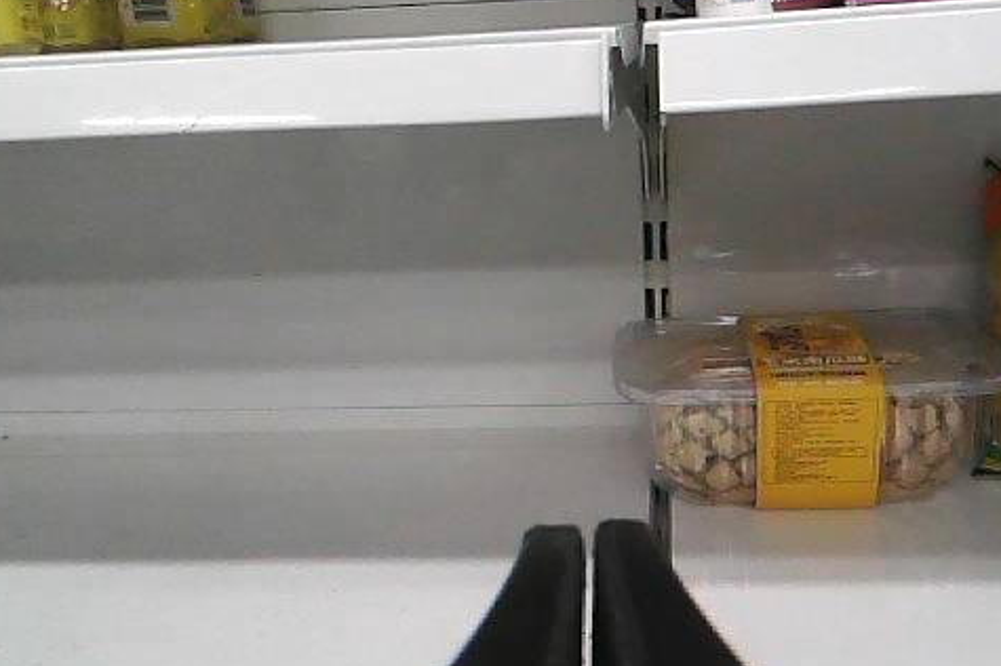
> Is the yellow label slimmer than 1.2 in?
No.
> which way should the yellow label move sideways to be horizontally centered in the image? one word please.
left
